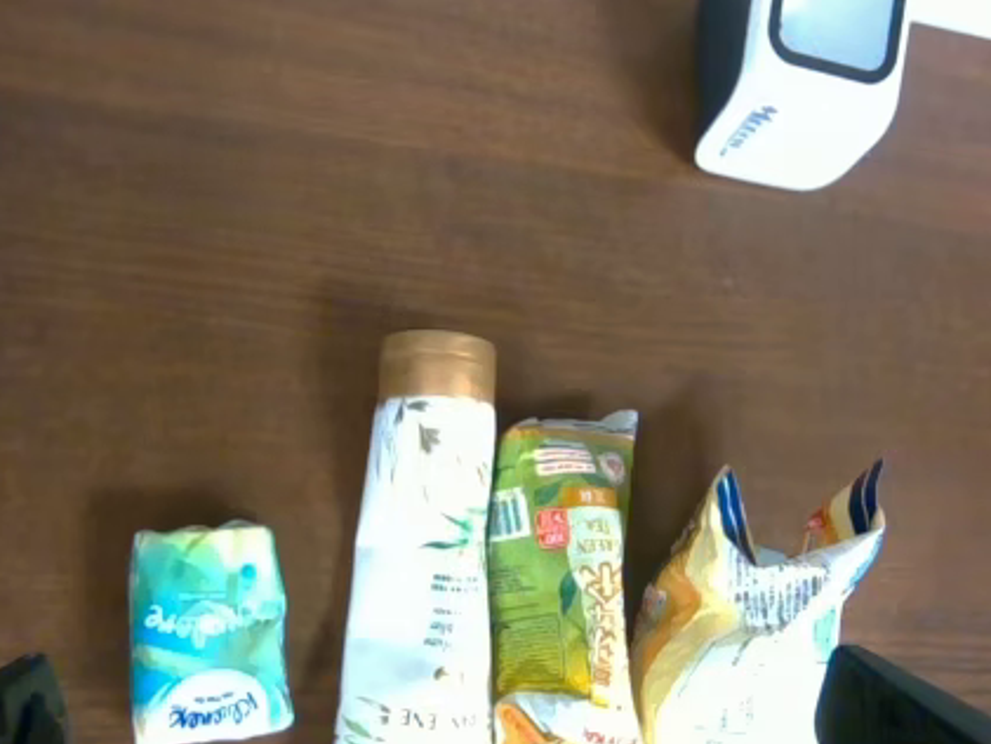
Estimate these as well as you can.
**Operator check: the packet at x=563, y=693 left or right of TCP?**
right

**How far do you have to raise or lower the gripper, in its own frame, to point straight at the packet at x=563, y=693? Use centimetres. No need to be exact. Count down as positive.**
14

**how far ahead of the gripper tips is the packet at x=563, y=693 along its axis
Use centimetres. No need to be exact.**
14

